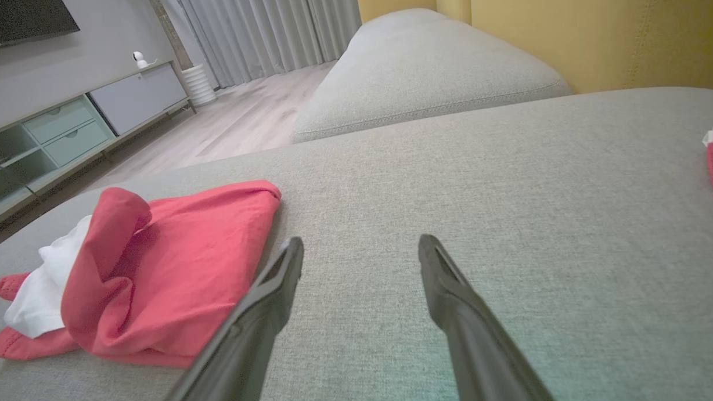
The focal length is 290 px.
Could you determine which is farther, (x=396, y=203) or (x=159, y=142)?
(x=159, y=142)

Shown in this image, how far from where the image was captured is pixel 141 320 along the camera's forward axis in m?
0.15

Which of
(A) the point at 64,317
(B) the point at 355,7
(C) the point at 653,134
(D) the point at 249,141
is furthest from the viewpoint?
(B) the point at 355,7

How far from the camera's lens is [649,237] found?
0.509 ft

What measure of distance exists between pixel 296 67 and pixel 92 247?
3.69 meters

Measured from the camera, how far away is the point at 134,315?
0.529ft

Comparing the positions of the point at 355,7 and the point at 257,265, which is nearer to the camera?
the point at 257,265

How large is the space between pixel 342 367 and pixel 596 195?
7.71 inches

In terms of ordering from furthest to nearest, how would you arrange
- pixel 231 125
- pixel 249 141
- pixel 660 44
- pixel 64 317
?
pixel 231 125, pixel 249 141, pixel 660 44, pixel 64 317

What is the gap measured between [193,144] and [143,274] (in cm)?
205.8

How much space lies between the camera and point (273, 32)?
3.29 meters

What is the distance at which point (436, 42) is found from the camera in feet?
2.74

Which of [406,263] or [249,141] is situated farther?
[249,141]

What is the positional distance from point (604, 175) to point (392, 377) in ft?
0.67

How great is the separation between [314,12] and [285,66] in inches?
25.65

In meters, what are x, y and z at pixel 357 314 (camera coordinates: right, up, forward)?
(0.000, -0.064, 0.156)

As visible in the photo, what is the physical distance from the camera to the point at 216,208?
22.7 cm

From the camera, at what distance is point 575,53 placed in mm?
528

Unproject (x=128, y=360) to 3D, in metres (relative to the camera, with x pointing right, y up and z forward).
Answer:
(-0.138, -0.096, 0.161)

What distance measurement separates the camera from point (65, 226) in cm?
36.3

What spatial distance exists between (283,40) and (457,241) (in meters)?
3.73

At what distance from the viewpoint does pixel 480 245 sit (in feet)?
0.57

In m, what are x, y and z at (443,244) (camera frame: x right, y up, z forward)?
(0.056, -0.028, 0.181)
